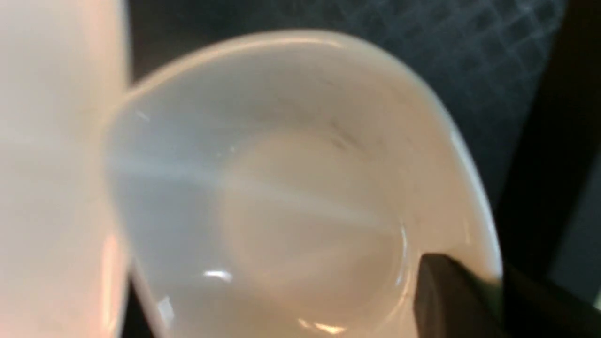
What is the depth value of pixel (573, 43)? 13.9 cm.
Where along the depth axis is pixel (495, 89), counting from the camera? 15.2 cm.
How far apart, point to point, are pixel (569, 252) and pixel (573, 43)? 7.0 cm.
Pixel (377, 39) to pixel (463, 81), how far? 3.5 cm.
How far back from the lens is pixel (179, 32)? 14.6 cm.
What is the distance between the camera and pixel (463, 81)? 15.3 cm.
